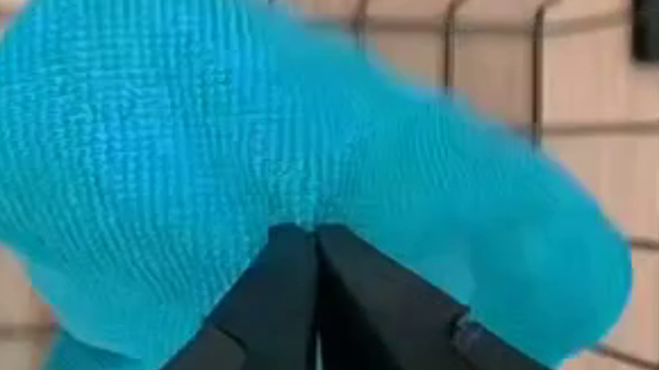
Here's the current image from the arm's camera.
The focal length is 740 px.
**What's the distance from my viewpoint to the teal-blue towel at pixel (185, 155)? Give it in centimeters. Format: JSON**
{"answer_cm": 11.5}

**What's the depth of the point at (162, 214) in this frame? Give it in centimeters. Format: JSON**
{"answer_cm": 11.5}

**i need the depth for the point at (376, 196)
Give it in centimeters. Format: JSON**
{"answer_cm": 12.2}

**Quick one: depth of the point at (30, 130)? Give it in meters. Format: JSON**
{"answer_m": 0.111}

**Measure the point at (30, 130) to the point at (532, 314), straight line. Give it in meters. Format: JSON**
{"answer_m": 0.091}

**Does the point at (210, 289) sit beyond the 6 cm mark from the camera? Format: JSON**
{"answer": true}

